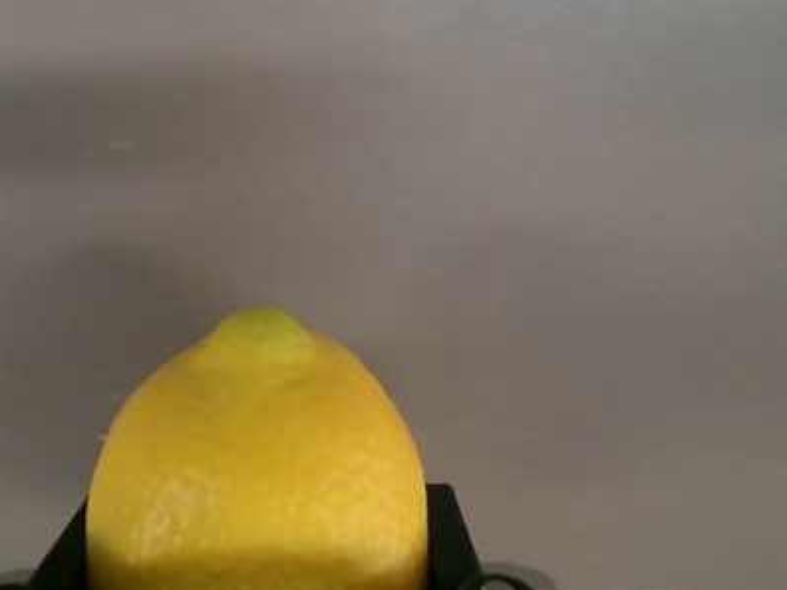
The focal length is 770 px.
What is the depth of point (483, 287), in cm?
24.0
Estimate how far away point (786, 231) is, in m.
0.237
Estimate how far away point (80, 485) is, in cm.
25.9
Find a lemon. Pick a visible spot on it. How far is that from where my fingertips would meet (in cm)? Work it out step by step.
Where the fingertips would meet: at (270, 519), depth: about 16.4 cm
Lemon: at (257, 503), depth: about 11.4 cm
Ahead = object depth - fingertip depth = 11.4 - 16.4 = -5.0 cm
Right of the fingertips: about 0.1 cm
Down from the fingertips: about -2.1 cm
Straight-line distance = sqrt(ahead^2 + right^2 + down^2) = sqrt((-5.0)^2 + 0.1^2 + (-2.1)^2) = 5.4 cm
